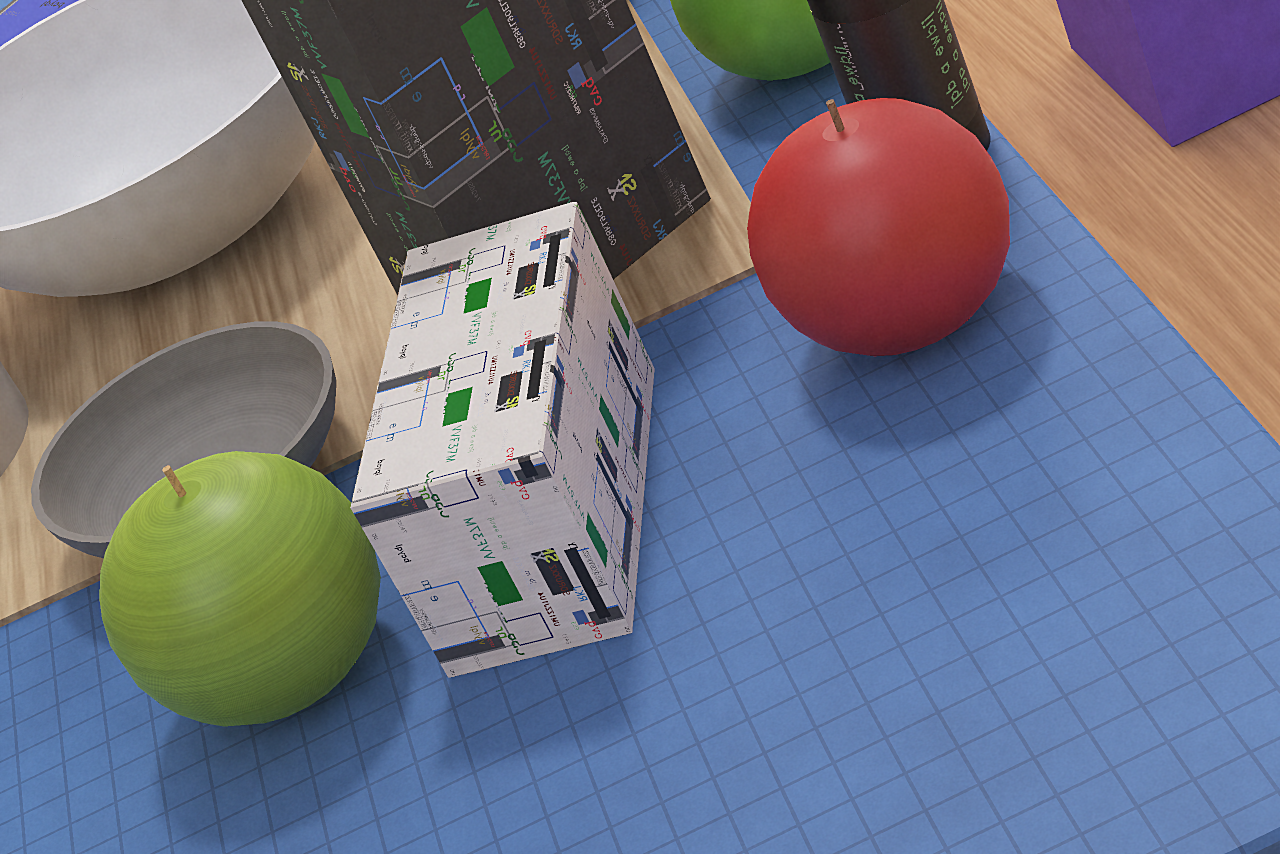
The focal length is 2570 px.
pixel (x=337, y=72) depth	82.4 cm
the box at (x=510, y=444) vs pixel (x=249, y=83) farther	pixel (x=249, y=83)
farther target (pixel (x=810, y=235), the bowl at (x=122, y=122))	the bowl at (x=122, y=122)
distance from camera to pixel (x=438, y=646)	75.2 cm
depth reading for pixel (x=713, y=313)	85.8 cm
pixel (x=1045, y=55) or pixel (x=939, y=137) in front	pixel (x=939, y=137)
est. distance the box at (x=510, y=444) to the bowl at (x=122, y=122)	44.3 cm
